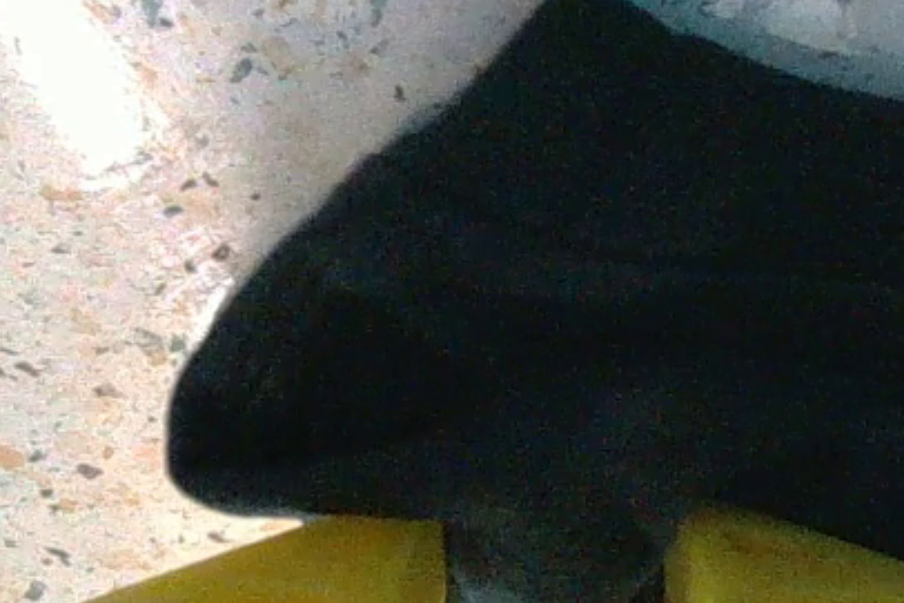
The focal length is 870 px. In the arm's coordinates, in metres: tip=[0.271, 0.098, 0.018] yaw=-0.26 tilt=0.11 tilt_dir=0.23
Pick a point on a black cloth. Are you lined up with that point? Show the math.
Black cloth: pixel (662, 279)
Spot straight below the gripper: (552, 539)
Gap right in the picture ≈ 0.010 m
Gap up in the picture ≈ 0.031 m
Picture right, in the arm's axes = (cos(yaw), sin(yaw)) = (cos(-0.26), sin(-0.26)) = (0.966, -0.257)
Picture up, in the arm's axes = (-sin(yaw), cos(yaw)) = (0.257, 0.966)
Move = gap right × picture right + gap up × picture up = 0.010 × (0.966, -0.257) + 0.031 × (0.257, 0.966) = (0.018, 0.027) m
Goal = tip + move = (0.271, 0.098) + (0.018, 0.027) = (0.289, 0.125) m
Distance to move = √(0.018² + 0.027²) = 0.032 m
Lined up (within 0.02 m)? 0.032 ≥ 0.02, so no
